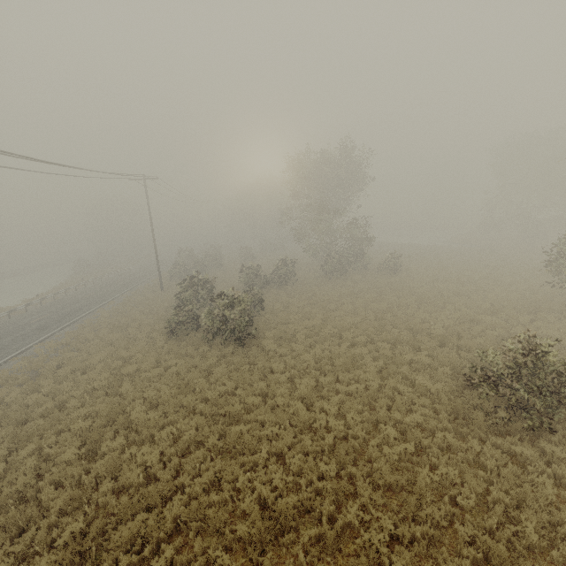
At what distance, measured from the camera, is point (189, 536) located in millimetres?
6641

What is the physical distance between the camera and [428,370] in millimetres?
12133

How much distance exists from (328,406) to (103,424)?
855 centimetres

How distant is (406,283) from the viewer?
2550cm

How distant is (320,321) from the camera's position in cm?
1792

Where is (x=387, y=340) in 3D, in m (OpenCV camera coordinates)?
(5.60, 3.05, 15.12)

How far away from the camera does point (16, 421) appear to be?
11.3 metres

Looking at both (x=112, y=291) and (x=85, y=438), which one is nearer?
(x=85, y=438)

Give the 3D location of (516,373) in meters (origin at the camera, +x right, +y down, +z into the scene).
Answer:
(7.20, 2.79, 8.71)

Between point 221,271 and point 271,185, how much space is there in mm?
22321

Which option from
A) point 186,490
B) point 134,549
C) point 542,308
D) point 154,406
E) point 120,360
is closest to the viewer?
point 134,549

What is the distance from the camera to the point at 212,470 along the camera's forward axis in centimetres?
823

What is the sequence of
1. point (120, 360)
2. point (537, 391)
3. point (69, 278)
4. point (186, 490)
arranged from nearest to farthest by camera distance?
point (186, 490) → point (537, 391) → point (120, 360) → point (69, 278)

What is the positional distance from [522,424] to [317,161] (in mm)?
29294

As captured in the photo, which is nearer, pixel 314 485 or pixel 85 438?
pixel 314 485

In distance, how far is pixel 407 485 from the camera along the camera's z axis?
7.60 m

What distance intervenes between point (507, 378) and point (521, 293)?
15.5 m

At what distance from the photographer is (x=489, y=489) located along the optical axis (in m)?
7.28

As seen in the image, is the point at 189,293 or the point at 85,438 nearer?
the point at 85,438
